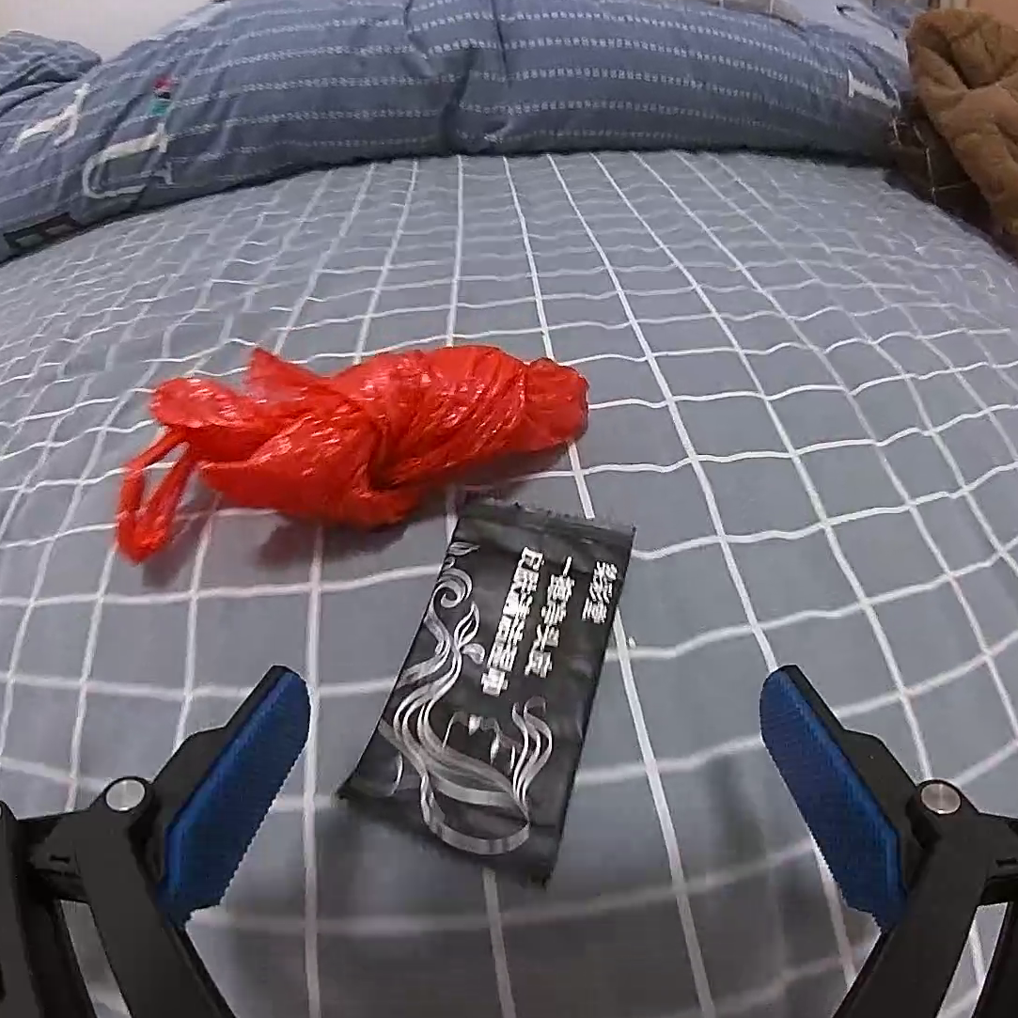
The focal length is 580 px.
> How wide do my fingers need to spread to hold the packet (meters)? No need to be exact. Reply in plain English.
0.06 metres
> What's the z-distance of the packet from the camera (meters)? No need to be exact. Reply in plain English.
Estimated at 0.15 metres.
